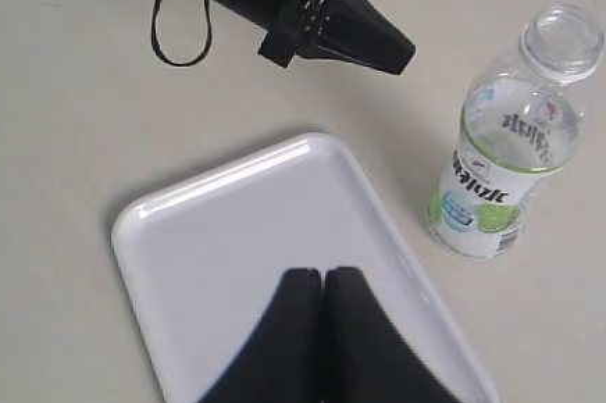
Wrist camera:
Input: Exceeds 0.03 m in width: the bottle near x=527, y=103?
A) No
B) Yes
Output: B)
Input: Depth to the bottle near x=527, y=103, please.
A) 0.265 m
B) 0.523 m
C) 0.373 m
Output: C)
